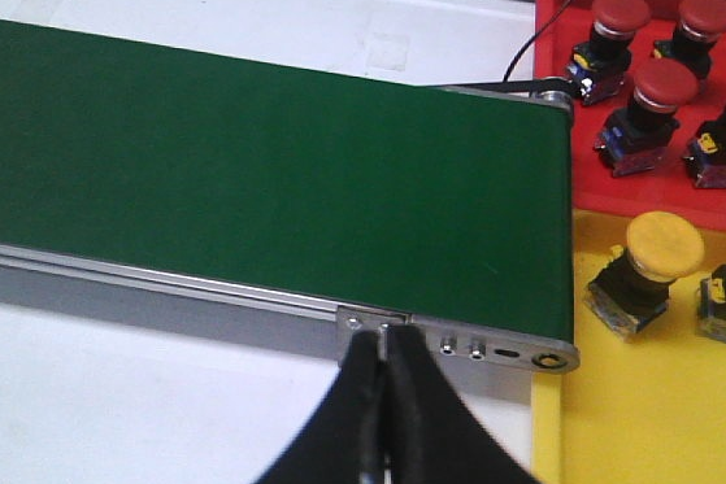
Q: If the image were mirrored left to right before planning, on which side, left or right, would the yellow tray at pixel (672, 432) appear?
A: Left.
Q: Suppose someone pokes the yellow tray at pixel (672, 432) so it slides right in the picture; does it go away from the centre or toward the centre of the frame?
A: Away from the centre.
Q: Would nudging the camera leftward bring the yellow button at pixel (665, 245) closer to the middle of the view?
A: No.
